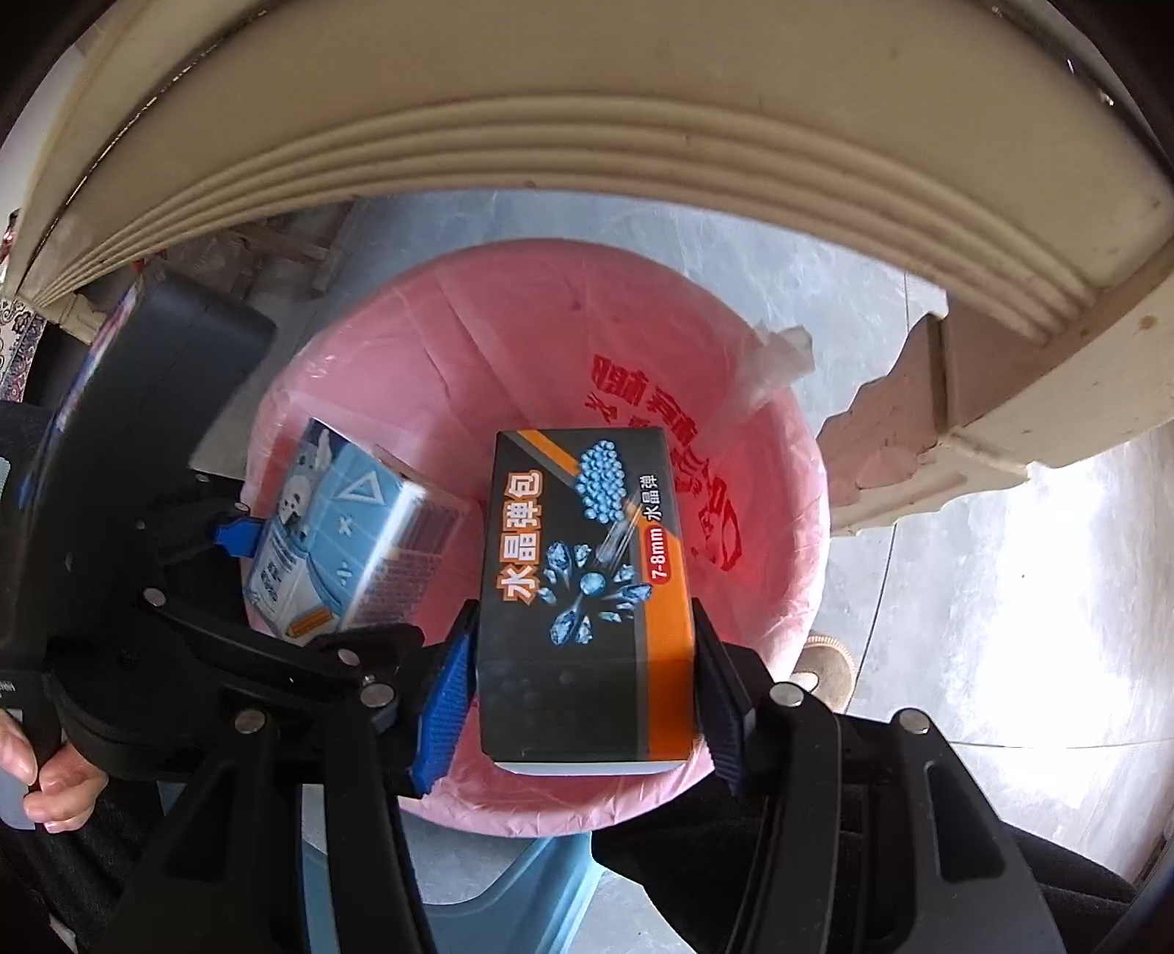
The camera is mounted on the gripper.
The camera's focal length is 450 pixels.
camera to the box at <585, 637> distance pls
0.098m
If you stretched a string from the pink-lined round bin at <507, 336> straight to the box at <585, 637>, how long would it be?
0.189m
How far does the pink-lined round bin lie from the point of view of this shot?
0.238m
